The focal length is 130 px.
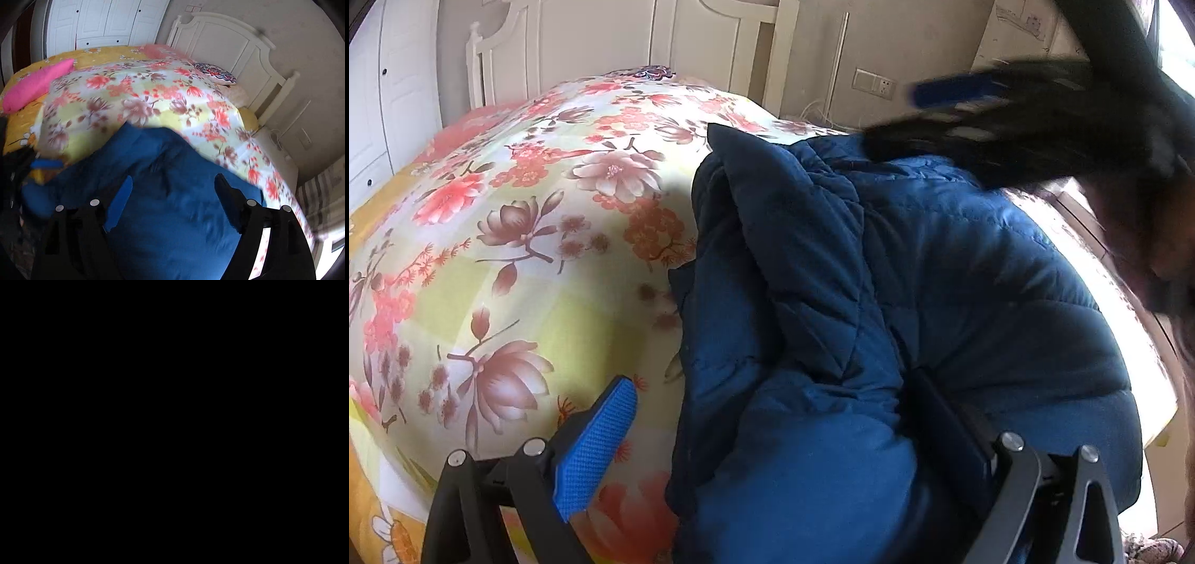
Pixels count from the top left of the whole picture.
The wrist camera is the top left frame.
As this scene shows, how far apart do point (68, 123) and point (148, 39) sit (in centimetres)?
184.5

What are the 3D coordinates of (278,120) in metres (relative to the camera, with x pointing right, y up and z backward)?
(0.856, 0.187, -0.832)

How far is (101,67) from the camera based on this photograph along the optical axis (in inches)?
14.39

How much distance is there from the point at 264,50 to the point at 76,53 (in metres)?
1.716

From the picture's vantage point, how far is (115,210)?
0.072 meters

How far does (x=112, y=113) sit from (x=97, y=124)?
45mm

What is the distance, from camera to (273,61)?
2.251 ft

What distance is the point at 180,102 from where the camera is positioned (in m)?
0.385

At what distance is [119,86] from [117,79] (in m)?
0.041

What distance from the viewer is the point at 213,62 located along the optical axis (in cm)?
112.7

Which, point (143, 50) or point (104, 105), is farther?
point (143, 50)

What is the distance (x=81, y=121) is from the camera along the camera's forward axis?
0.241 meters

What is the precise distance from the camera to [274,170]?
1.229ft

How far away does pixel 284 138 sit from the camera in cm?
81.5

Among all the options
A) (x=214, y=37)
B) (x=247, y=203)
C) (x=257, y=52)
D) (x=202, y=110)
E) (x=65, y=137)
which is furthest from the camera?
(x=214, y=37)

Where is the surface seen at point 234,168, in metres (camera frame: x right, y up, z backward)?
(0.162, -0.065, -0.325)
